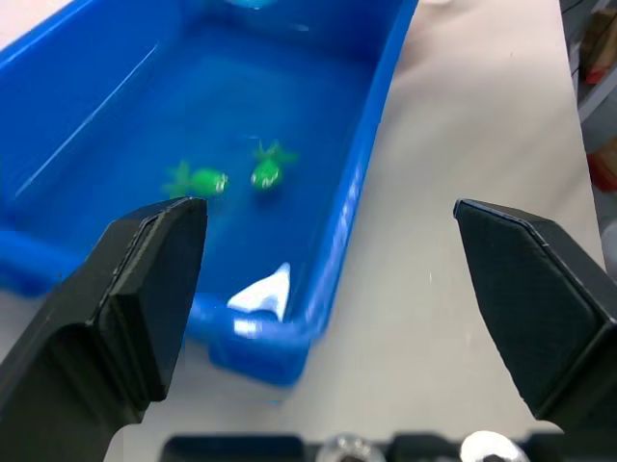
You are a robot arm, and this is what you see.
Input: Can you see whether the surface at <569, 158> or the surface at <526, 327> is farther from the camera?
A) the surface at <526, 327>
B) the surface at <569, 158>
Output: B) the surface at <569, 158>
Input: The surface at <514, 274> vs the surface at <189, 190>, which is nearer the lens?
A) the surface at <514, 274>
B) the surface at <189, 190>
Output: A) the surface at <514, 274>
Input: Give me the depth of the surface at <521, 352>.
A) 7.2 cm
B) 14.0 cm
Output: A) 7.2 cm
